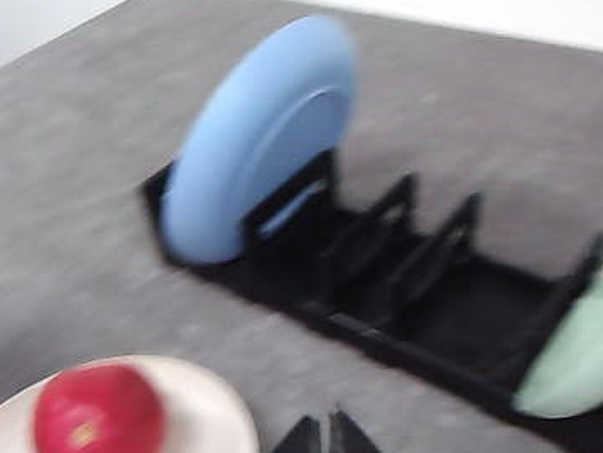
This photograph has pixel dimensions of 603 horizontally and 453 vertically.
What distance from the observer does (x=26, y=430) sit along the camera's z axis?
507mm

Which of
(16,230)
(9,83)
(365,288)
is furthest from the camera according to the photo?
(9,83)

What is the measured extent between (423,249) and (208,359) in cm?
17.4

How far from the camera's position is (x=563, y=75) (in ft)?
2.58

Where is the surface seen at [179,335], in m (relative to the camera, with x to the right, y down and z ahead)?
(-0.090, 0.081, 0.567)

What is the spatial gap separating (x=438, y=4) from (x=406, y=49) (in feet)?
0.27

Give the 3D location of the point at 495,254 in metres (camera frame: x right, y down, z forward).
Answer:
(0.151, 0.022, 0.589)

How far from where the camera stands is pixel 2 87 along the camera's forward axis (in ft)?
3.13

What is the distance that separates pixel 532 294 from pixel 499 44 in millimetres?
413

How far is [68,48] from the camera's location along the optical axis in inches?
40.27

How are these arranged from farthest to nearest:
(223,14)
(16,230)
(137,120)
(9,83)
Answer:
1. (223,14)
2. (9,83)
3. (137,120)
4. (16,230)

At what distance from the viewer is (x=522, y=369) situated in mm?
459

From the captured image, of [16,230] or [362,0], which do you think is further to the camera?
[362,0]

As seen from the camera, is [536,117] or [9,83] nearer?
[536,117]

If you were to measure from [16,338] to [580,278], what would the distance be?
414mm

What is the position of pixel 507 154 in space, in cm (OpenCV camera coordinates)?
(18.7, -6.5, 69.0)

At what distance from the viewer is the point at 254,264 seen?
565 millimetres

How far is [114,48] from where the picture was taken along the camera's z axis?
1002mm

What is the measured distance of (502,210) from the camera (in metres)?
0.63

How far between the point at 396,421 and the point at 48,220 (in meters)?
0.40

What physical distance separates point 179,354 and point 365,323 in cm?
13.9

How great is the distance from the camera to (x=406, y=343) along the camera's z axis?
49.9cm

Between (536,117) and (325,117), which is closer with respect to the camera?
(325,117)
